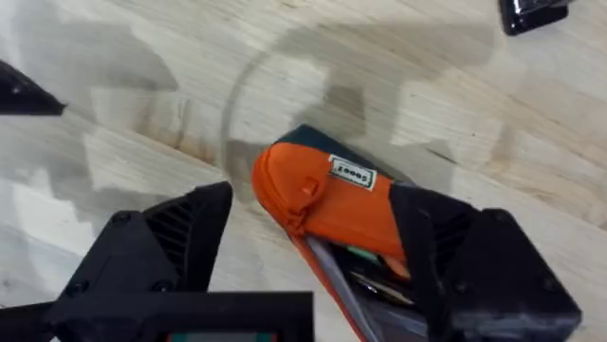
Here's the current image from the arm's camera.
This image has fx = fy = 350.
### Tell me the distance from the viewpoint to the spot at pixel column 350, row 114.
28.6 centimeters

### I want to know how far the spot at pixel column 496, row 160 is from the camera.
28.9 centimeters

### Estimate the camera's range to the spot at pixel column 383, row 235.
21.3 centimeters

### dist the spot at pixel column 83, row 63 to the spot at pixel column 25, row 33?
5.1 centimeters

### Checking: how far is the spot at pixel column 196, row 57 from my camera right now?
28.1 centimeters

